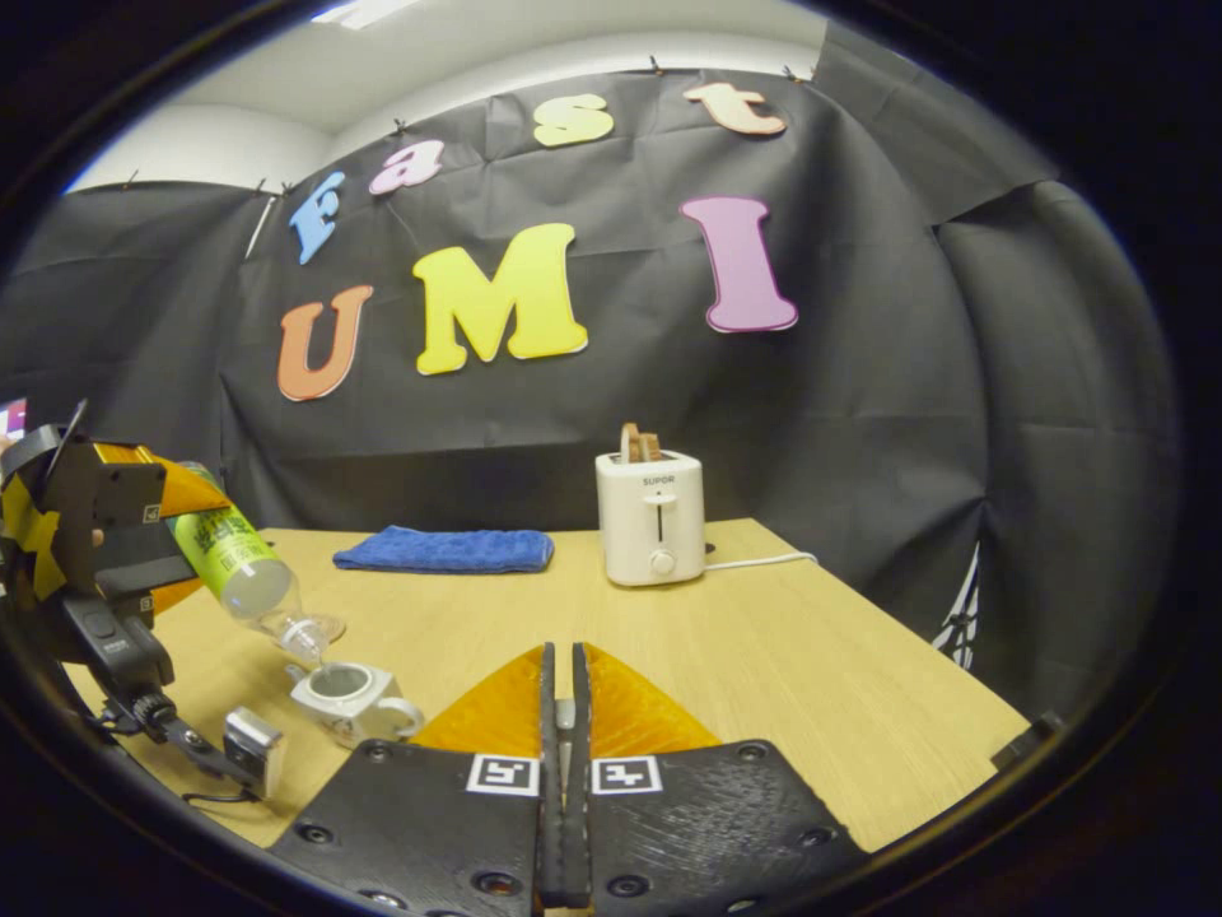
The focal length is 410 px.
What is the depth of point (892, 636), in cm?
24.7
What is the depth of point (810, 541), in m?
0.62
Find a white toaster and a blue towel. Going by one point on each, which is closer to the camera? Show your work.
White toaster: pixel (653, 545), depth ≈ 45.5 cm
Blue towel: pixel (421, 552), depth ≈ 59.0 cm
Depths: 45.5 < 59.0
Answer: white toaster
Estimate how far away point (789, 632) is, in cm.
30.8
